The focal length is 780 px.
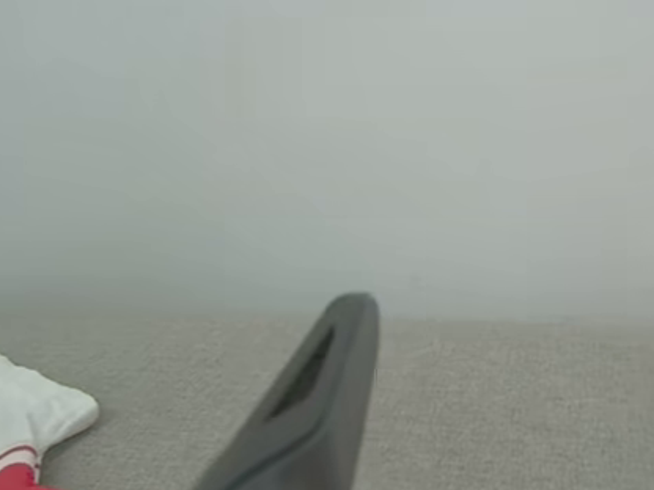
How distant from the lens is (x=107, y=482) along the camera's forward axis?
37.4cm

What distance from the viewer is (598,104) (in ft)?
1.73

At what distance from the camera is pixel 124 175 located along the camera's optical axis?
2.312 feet

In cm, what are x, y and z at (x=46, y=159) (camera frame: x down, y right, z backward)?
(-7.3, -23.1, -72.7)

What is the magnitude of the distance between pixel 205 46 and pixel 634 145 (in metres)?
0.33

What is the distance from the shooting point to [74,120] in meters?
0.70

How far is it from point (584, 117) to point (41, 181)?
0.47 meters

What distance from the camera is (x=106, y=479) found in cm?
37.7

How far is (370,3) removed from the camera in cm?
56.0

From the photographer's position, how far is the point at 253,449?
0.08 metres

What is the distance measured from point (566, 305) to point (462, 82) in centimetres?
19.9

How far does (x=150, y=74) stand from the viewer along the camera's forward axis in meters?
0.65

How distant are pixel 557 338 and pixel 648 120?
0.636 feet

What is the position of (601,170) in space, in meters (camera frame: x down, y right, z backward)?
(-0.058, 0.201, -0.547)

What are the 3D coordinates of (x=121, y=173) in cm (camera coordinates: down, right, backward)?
(-6.0, -16.6, -70.4)

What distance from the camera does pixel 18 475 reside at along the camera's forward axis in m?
0.39

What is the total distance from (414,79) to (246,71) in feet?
0.43

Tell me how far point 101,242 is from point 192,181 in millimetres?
119
